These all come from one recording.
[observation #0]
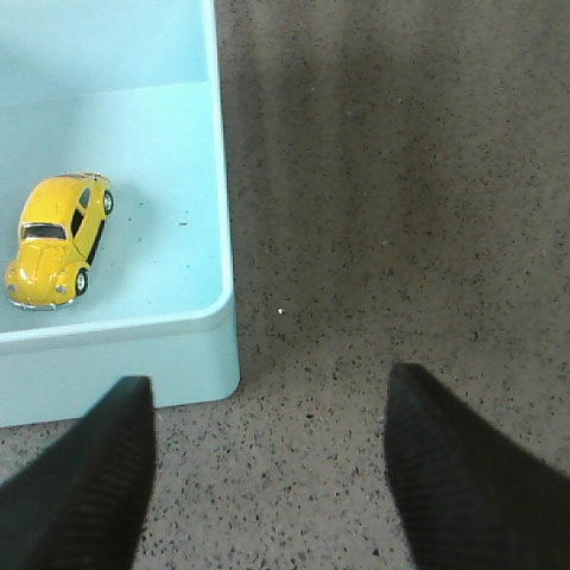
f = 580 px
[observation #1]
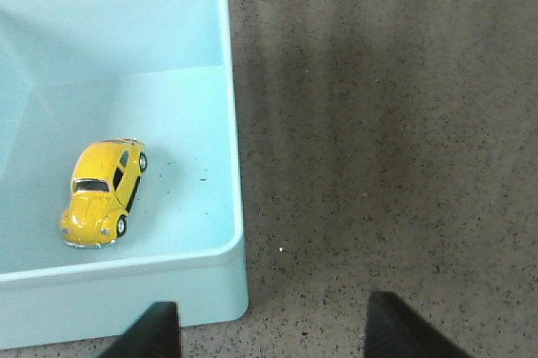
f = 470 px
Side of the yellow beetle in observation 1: left.
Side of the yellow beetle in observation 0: left.
